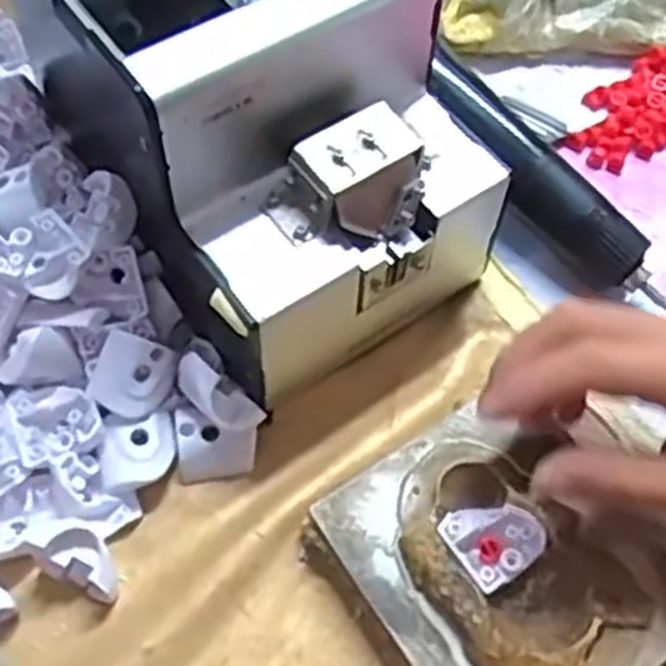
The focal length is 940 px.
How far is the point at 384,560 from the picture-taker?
34.8cm

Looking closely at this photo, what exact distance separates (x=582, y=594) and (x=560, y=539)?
0.020m

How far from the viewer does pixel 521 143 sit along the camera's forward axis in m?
0.438

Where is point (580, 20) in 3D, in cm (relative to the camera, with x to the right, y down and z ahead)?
(13.7, -17.2, 50.2)

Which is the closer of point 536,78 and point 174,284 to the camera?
point 174,284

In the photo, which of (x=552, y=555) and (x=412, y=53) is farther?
(x=412, y=53)

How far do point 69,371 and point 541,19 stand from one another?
308 millimetres

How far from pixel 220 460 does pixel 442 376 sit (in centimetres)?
10.2

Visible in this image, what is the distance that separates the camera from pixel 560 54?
1.668 feet

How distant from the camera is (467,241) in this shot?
39.2 centimetres

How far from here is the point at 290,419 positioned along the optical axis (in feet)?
1.328

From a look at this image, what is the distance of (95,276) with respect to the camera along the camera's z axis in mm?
389

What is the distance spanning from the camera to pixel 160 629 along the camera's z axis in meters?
0.356

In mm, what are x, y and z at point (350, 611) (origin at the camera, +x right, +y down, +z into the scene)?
(7, 104, 362)

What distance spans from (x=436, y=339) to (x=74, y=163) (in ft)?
0.575

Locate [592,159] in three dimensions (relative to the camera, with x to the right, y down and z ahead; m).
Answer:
(0.135, -0.090, 0.478)

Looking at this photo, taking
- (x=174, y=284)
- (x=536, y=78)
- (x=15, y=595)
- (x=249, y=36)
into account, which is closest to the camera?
(x=249, y=36)

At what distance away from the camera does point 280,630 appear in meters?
0.356

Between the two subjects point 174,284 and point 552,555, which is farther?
point 174,284

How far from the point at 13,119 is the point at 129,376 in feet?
0.457

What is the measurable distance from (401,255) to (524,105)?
162 mm

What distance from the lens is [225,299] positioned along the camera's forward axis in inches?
13.46

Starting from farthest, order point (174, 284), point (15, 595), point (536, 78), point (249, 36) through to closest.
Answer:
point (536, 78)
point (174, 284)
point (15, 595)
point (249, 36)
